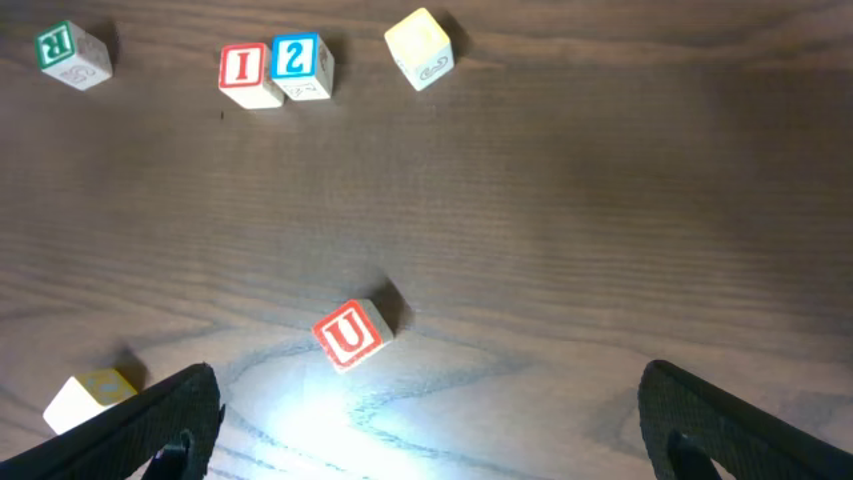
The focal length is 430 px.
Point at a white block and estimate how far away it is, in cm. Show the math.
Location: (247, 86)
Edges: (247, 45), (252, 108)
Size in pixels = sqrt((252 - 247)^2 + (108 - 45)^2) = 63 px
True size ≈ 4.0 cm
Distance from the camera = focal length * true size / size in pixels = 430 * 4.0 / 63 = 27.3 cm
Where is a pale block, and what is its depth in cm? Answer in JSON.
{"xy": [96, 391], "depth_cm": 26.5}
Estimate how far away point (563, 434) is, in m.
0.241
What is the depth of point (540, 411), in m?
0.245
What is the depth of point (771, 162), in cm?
24.2
